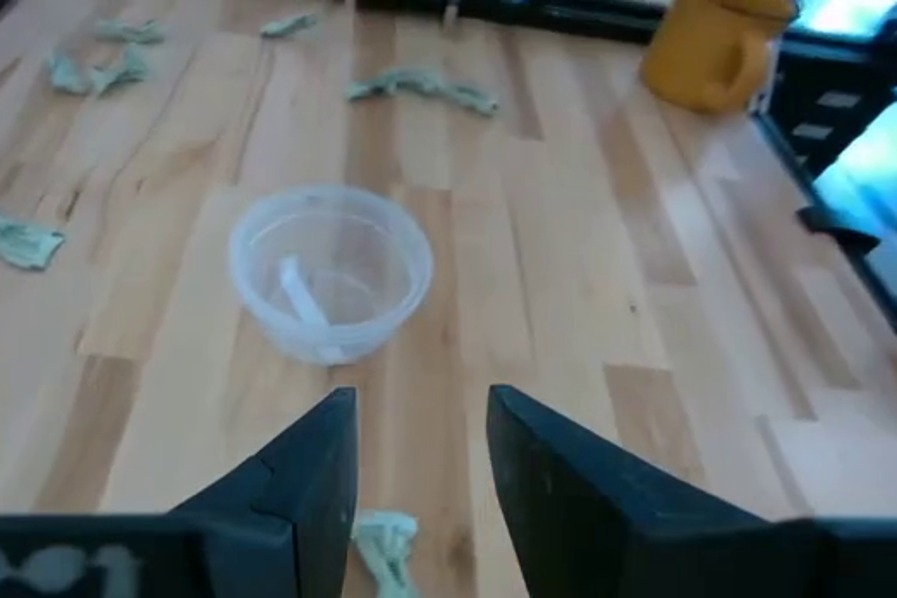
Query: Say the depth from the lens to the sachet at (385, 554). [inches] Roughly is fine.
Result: 10
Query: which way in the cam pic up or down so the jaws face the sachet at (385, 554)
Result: down
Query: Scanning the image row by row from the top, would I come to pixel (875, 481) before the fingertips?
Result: no
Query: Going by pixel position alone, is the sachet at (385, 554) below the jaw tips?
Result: yes
